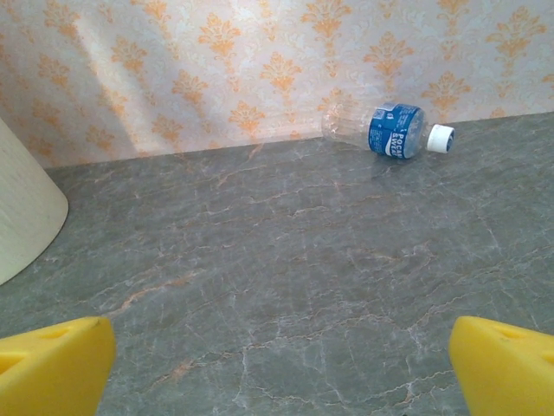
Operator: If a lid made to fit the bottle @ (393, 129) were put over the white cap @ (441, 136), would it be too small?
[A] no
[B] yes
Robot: A
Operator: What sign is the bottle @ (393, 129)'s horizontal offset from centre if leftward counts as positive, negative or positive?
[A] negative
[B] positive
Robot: A
